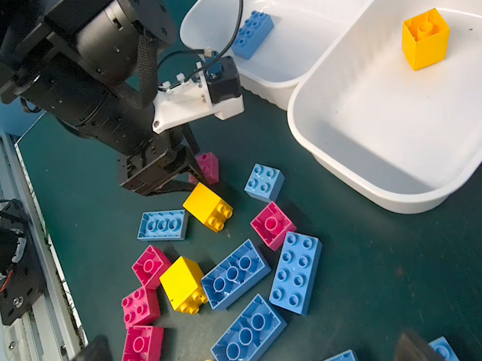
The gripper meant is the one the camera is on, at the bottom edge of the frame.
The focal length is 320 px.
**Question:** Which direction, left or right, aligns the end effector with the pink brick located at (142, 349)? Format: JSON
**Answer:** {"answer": "left"}

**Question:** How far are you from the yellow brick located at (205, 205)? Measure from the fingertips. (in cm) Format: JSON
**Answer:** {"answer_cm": 26.0}

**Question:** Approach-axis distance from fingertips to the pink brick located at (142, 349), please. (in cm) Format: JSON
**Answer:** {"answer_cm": 14.4}

